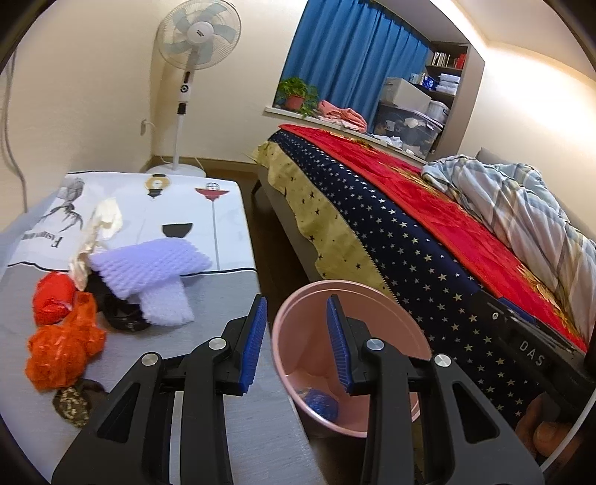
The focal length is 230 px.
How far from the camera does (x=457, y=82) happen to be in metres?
1.585

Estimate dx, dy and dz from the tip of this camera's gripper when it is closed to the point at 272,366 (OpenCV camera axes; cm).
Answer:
(-2.6, 9.2, 8.2)

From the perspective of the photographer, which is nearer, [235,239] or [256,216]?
[235,239]

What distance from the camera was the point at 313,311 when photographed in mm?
366

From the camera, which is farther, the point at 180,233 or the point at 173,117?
the point at 173,117

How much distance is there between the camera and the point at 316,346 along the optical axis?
439 millimetres

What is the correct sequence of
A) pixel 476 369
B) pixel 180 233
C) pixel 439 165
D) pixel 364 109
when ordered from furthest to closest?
pixel 364 109 > pixel 439 165 > pixel 180 233 > pixel 476 369

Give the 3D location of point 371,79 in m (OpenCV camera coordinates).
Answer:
(0.794, -1.780, 1.932)

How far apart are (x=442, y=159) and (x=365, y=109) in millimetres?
1536

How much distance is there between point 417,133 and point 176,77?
215.1 cm

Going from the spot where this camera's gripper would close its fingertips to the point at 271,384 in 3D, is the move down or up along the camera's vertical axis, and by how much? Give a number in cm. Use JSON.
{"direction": "down", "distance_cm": 10.4}

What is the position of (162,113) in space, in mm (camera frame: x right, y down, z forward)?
(-864, -827, 1107)

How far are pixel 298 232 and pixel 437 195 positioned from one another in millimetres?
461

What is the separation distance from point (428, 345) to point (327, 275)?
0.283 metres

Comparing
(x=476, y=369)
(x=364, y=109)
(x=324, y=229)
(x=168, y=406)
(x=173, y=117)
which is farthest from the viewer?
(x=364, y=109)

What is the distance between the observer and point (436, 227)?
1.157 feet

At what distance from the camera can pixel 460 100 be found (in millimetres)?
1678

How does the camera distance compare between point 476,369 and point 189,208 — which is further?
point 189,208

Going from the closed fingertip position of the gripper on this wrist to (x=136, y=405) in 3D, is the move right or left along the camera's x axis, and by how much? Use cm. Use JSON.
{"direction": "left", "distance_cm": 4.7}

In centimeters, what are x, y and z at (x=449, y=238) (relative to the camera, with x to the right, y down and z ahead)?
(25.7, -0.9, 32.9)

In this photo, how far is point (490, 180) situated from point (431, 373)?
2.800ft

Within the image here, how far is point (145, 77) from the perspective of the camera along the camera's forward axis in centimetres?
71.2

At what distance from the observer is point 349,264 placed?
19.03 inches

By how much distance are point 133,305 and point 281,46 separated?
162.3 cm

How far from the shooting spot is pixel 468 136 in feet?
6.440

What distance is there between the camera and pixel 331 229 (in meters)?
0.532

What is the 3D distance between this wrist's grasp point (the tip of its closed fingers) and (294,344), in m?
0.319
